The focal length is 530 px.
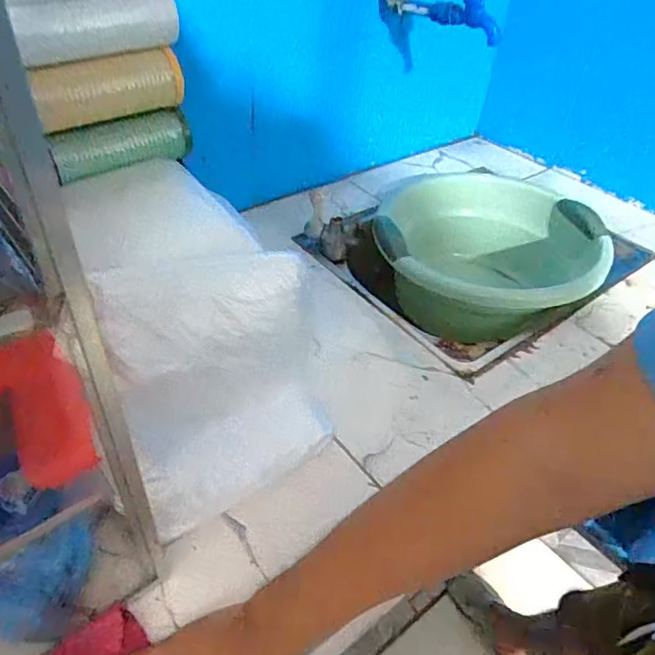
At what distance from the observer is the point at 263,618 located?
379 mm

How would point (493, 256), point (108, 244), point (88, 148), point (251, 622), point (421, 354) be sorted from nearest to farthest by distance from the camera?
point (251, 622) < point (108, 244) < point (88, 148) < point (421, 354) < point (493, 256)

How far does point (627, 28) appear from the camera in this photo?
108.3 centimetres

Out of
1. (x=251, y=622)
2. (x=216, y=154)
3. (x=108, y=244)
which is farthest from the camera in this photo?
(x=216, y=154)

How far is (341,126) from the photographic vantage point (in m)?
1.163

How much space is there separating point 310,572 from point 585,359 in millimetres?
501

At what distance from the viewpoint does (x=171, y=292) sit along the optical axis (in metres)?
0.470

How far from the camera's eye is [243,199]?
1330mm

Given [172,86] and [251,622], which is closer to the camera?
[251,622]

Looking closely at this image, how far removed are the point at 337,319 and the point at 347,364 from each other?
7.4 cm

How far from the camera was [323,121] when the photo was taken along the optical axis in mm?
1145

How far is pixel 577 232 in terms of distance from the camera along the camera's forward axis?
34.80 inches

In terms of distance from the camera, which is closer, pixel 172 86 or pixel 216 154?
pixel 172 86

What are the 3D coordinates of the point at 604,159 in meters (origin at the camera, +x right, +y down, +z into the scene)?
(0.713, -0.434, 1.425)

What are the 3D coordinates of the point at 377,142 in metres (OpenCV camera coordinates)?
(0.110, -0.419, 1.213)

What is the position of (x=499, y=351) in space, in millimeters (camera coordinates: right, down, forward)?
(224, 32, 704)

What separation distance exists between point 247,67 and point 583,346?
78.4 centimetres

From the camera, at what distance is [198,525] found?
472mm

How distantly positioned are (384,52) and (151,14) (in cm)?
49.4

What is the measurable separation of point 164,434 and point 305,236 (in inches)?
17.84

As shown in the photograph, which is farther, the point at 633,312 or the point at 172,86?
the point at 633,312

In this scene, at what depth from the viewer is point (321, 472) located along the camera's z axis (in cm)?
53.4

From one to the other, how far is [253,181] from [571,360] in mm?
878
